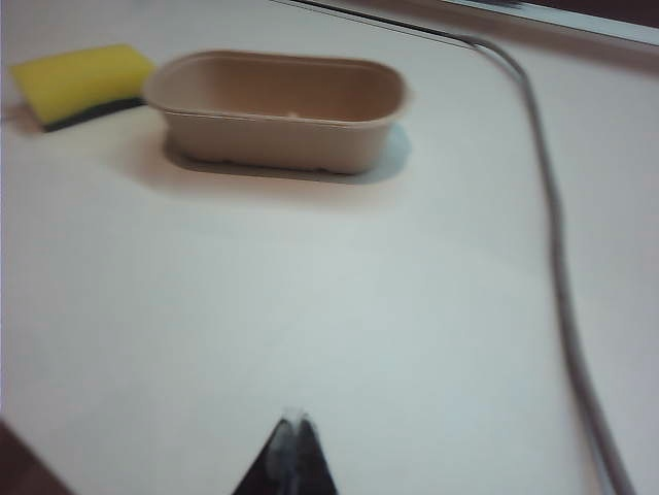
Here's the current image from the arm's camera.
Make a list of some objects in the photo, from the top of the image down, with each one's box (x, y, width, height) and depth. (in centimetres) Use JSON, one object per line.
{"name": "yellow sponge", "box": [10, 44, 143, 87], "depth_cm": 37.0}
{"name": "brown oval container", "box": [143, 51, 265, 122], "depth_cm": 39.7}

